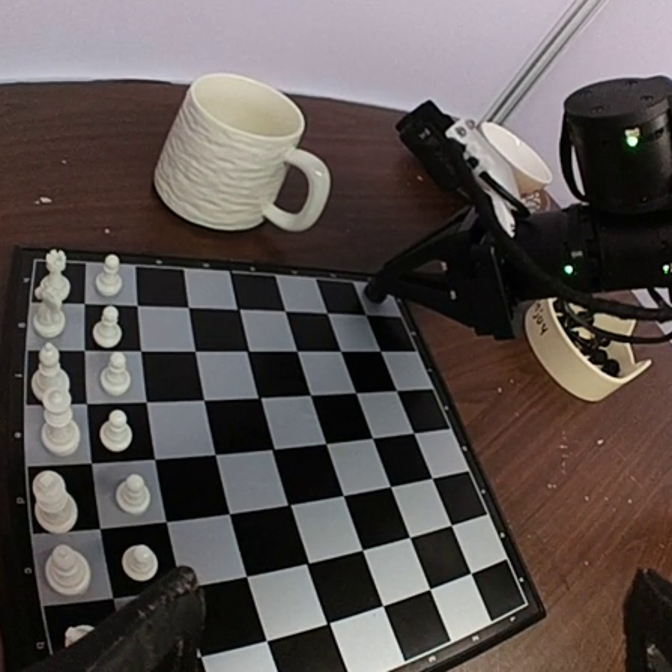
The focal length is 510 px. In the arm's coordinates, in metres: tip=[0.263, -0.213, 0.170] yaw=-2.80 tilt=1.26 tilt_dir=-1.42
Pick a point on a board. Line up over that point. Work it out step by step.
Board: at (304, 459)
Where the gripper would land: (249, 666)
Gap right in the picture ≈ 0.013 m
Gap up in the picture ≈ 0.113 m
Picture right, in the arm's axes = (cos(yaw), sin(yaw)) = (cos(-2.80), sin(-2.80)) = (-0.942, -0.335)
Picture up, in the arm's axes = (-sin(yaw), cos(yaw)) = (0.335, -0.942)
Move = gap right × picture right + gap up × picture up = 0.013 × (-0.942, -0.335) + 0.113 × (0.335, -0.942) = (0.026, -0.111) m
New position = tip + move = (0.263, -0.213) + (0.026, -0.111) = (0.289, -0.324) m
Length of the move = √(0.026² + (-0.111)²) = 0.114 m
Lined up before moving (within 0.02 m)? 0.114 ≥ 0.02, so no
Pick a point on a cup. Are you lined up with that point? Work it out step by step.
Cup: at (227, 154)
Where the gripper would land: (249, 666)
Gap right in the picture ≈ -0.096 m
Gap up in the picture ≈ 0.274 m
Picture right, in the arm's axes = (cos(yaw), sin(yaw)) = (cos(-2.80), sin(-2.80)) = (-0.942, -0.335)
Picture up, in the arm's axes = (-sin(yaw), cos(yaw)) = (0.335, -0.942)
Move = gap right × picture right + gap up × picture up = -0.096 × (-0.942, -0.335) + 0.274 × (0.335, -0.942) = (0.182, -0.226) m
New position = tip + move = (0.263, -0.213) + (0.182, -0.226) = (0.445, -0.439) m
Length of the move = √(0.182² + (-0.226)²) = 0.290 m
Lined up (within 0.02 m)? 0.290 ≥ 0.02, so no
